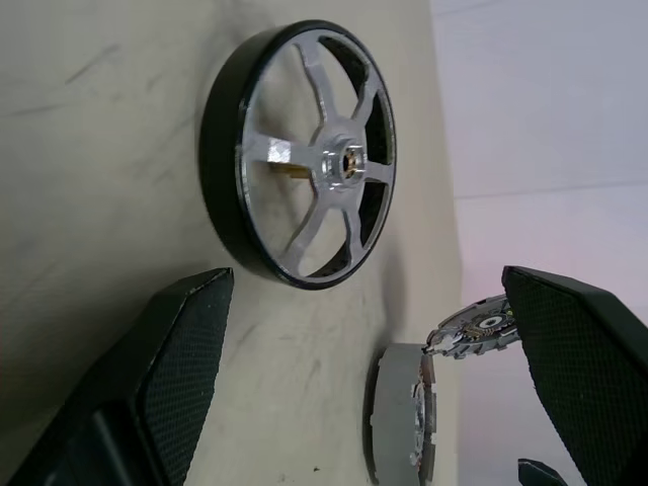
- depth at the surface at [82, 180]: 2.9in
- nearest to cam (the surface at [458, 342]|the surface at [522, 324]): the surface at [522, 324]
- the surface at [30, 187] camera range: 2.6in
